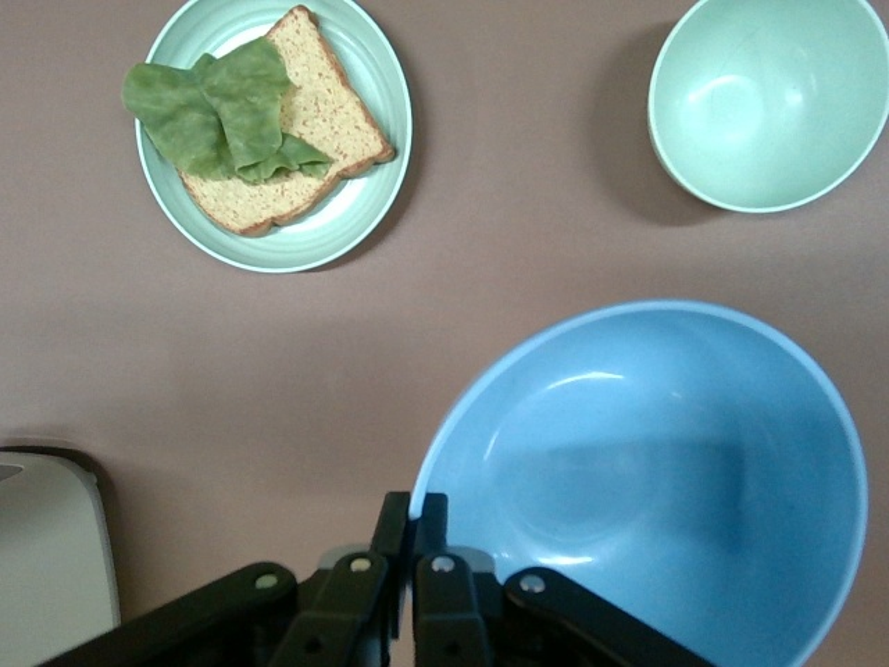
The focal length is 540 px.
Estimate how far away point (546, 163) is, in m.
0.382
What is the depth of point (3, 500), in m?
0.378
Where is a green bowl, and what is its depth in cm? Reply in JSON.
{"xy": [770, 89], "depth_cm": 35.0}
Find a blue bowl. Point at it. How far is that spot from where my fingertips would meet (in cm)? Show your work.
Where the fingertips would meet: at (415, 543), depth: about 16.4 cm
Blue bowl: at (659, 452), depth: about 18.7 cm
Forward = object depth - fingertip depth = 18.7 - 16.4 = 2.3 cm
Right of the fingertips: about 8.4 cm
Down from the fingertips: about -2.3 cm
Straight-line distance = sqrt(forward^2 + right^2 + down^2) = sqrt(2.3^2 + 8.4^2 + (-2.3)^2) = 9.0 cm
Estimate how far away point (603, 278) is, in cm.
39.0
